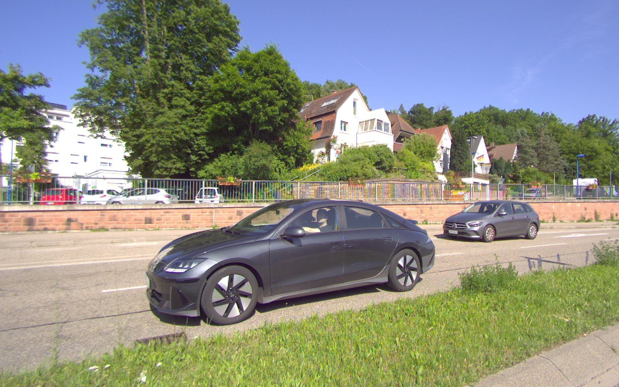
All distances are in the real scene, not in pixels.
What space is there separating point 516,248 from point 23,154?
47457 mm

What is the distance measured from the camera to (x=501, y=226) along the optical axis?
12.8 m

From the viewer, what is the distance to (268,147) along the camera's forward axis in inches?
1129

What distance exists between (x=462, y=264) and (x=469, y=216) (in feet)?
19.1

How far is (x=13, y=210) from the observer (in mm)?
11716

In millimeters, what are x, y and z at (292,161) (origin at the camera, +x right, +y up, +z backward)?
(-1547, 2907, -30975)

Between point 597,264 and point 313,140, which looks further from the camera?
point 313,140

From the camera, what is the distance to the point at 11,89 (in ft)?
44.7

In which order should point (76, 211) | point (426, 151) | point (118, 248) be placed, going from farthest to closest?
point (426, 151)
point (76, 211)
point (118, 248)

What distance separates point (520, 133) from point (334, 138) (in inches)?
2409

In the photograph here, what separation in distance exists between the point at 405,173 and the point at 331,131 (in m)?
9.30

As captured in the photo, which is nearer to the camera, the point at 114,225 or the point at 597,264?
the point at 597,264

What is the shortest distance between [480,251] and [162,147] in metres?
24.4

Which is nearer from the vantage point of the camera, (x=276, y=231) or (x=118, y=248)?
(x=276, y=231)

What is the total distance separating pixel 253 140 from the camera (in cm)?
2951

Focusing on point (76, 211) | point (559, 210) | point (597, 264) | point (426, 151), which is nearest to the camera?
point (597, 264)

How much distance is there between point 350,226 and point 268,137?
2800 centimetres

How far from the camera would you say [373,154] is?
2653 cm

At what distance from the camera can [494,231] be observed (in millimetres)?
12545

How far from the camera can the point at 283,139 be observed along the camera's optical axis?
29405 millimetres

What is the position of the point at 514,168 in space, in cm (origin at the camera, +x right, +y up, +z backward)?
(3803, 442, -6066)

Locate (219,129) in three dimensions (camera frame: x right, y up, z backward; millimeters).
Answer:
(-7943, 5450, -29562)

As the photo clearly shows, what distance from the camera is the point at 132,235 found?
11.1m
